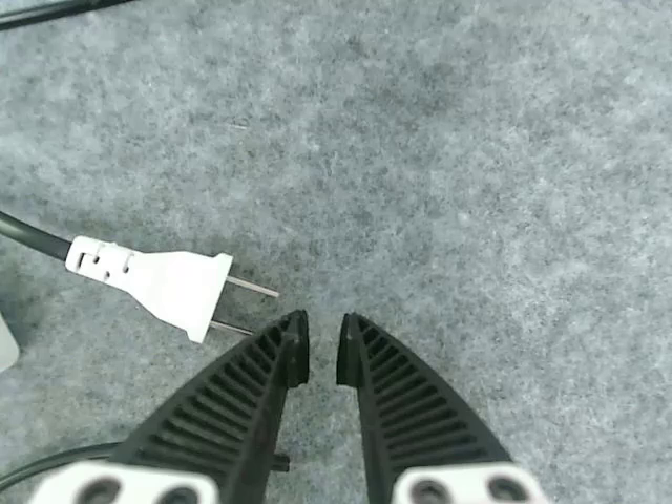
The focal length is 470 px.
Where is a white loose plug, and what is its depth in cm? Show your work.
Location: (158, 280)
Endpoints: (72, 245), (217, 300)
Size in pixels = √((217 - 72)² + (300 - 245)²) = 155 px
True size ≈ 3.8 cm
Distance = focal length · true size / size in pixels = 470 · 3.8 / 155 = 11.5 cm
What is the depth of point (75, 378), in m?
0.131
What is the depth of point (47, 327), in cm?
13.1
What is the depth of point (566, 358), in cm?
14.4
